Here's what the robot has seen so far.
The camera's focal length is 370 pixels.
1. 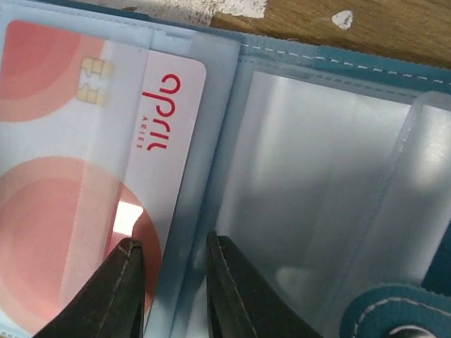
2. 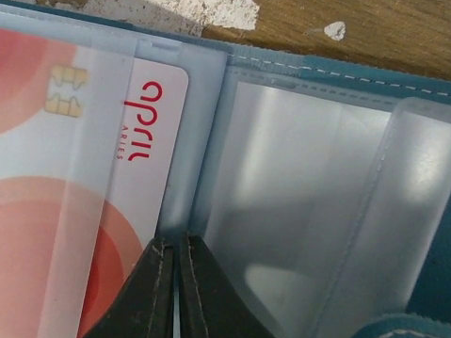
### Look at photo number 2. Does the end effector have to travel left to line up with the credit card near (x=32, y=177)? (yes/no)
Yes.

